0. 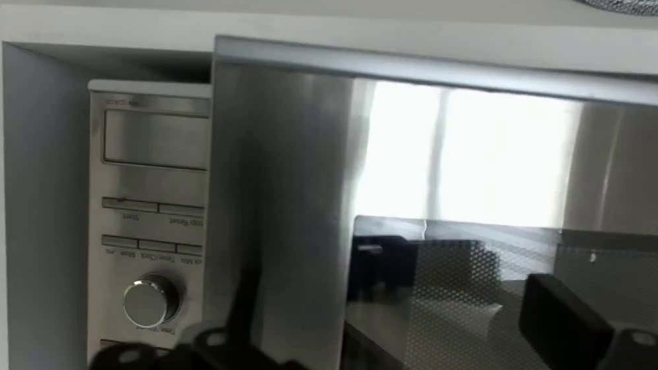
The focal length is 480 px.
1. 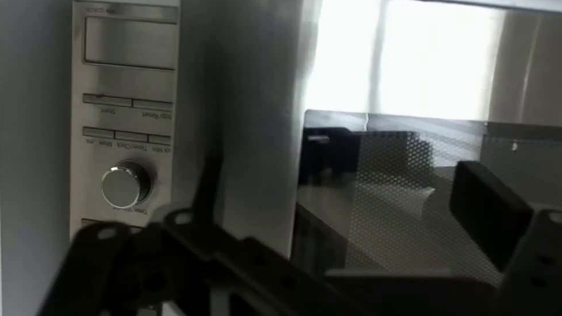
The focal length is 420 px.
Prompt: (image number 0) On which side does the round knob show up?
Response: Left.

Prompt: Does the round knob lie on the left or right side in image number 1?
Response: Left.

